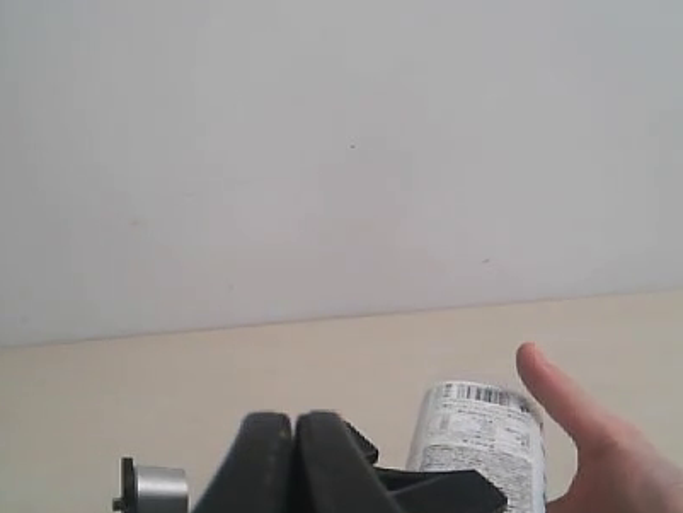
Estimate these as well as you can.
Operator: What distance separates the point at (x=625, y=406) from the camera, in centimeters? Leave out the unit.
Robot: 57.7
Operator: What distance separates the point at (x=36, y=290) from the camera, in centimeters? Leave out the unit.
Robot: 84.7
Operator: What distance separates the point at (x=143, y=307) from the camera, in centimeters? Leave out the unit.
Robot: 83.4
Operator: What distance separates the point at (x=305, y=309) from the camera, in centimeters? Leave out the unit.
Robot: 79.6
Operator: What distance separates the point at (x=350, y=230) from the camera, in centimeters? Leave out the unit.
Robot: 74.9
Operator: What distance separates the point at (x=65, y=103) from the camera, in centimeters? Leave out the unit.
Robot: 74.4
